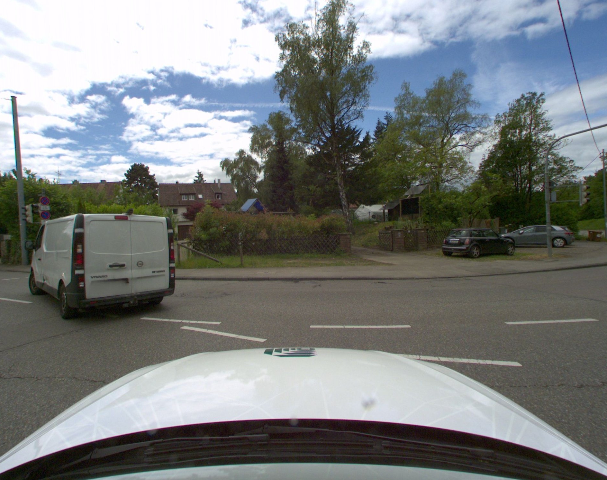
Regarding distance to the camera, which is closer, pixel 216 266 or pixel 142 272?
pixel 142 272

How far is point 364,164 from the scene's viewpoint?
2683cm

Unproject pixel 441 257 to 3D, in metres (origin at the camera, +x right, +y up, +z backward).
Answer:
(6.34, -0.80, -14.86)

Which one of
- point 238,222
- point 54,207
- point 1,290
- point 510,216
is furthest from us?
point 510,216

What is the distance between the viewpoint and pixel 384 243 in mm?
20070

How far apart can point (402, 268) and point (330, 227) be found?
557cm

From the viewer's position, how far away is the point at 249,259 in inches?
550

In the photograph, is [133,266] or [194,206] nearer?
[133,266]

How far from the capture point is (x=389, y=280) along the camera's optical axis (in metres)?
9.97

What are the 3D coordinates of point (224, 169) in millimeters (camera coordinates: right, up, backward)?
(-10572, 9327, -40598)

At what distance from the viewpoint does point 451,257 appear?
49.5 ft

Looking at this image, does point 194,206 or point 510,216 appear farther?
point 194,206

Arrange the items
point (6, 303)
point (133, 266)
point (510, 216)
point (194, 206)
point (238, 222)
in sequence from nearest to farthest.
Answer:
1. point (133, 266)
2. point (6, 303)
3. point (238, 222)
4. point (510, 216)
5. point (194, 206)

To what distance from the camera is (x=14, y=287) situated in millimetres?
9459

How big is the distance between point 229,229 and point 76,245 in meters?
10.4

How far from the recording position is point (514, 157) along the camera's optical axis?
31.7 m

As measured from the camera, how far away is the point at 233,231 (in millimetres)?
15184

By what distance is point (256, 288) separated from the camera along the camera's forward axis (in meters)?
8.76

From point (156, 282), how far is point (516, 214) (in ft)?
120

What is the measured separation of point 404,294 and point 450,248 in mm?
9470

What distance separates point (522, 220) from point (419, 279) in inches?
1142

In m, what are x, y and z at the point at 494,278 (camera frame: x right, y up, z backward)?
(5.93, -1.17, -10.19)

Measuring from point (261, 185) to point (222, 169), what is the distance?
18.2 feet
